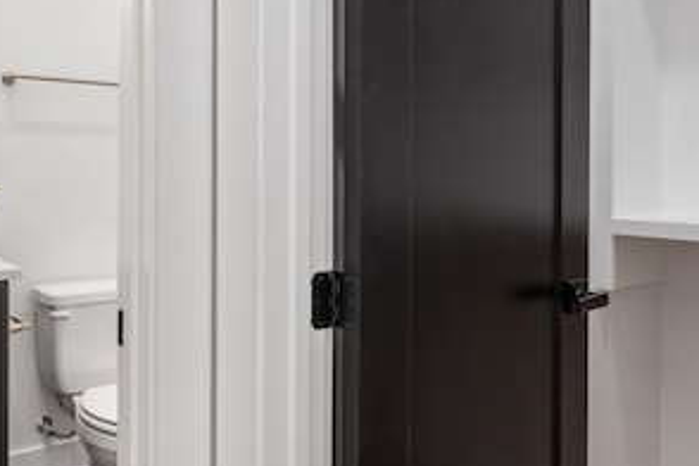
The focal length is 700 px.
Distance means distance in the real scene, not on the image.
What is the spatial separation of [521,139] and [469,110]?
0.19 meters

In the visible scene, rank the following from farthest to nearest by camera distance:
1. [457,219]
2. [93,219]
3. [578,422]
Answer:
[93,219]
[578,422]
[457,219]

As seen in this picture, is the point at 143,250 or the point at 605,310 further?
the point at 605,310

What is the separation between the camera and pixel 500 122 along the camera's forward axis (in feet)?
4.33

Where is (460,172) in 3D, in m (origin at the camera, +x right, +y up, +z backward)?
(0.18, 0.11, -1.22)

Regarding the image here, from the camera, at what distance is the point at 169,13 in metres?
1.03

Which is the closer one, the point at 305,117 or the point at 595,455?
the point at 305,117

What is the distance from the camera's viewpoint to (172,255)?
1064 millimetres

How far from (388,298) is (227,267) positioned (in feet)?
0.83

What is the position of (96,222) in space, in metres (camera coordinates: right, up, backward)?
(-0.97, 0.04, -2.57)

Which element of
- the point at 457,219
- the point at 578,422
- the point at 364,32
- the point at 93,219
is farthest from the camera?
the point at 93,219

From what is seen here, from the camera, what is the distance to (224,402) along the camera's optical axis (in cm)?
111

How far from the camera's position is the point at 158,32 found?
1021 mm

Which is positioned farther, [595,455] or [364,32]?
[595,455]

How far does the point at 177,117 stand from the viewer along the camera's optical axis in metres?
1.05

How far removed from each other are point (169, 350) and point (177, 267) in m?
0.13

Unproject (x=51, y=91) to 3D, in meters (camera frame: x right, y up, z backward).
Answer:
(-1.10, 0.52, -2.42)

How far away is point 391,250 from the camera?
1091 millimetres

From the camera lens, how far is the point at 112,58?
2.57 m

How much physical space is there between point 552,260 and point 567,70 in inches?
15.3

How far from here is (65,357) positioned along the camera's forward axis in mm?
2278

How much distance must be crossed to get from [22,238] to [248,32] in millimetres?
1704

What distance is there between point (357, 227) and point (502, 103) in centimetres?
46
